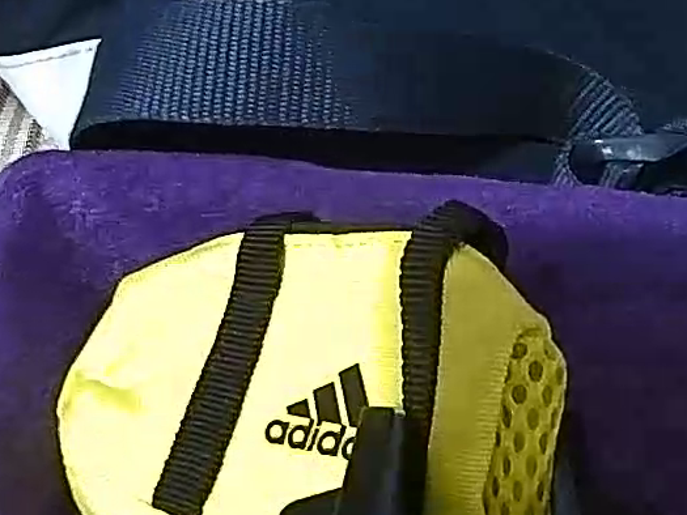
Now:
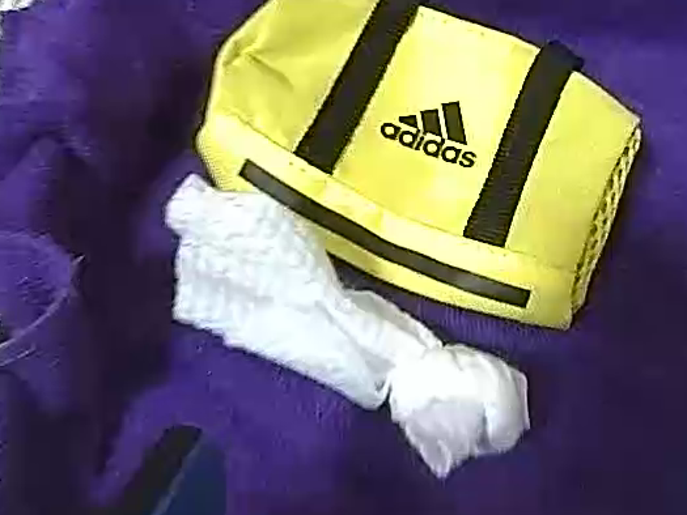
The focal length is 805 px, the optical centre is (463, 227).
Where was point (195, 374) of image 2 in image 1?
out of view
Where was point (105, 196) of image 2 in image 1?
out of view
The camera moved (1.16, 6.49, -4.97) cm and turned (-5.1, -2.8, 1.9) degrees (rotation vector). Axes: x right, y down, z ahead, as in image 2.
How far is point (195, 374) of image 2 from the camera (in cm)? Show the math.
In image 1: out of view, so can't triangulate
Estimated depth ≈ 17.6 cm
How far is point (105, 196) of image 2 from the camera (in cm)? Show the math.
In image 1: out of view, so can't triangulate
Estimated depth ≈ 18.2 cm
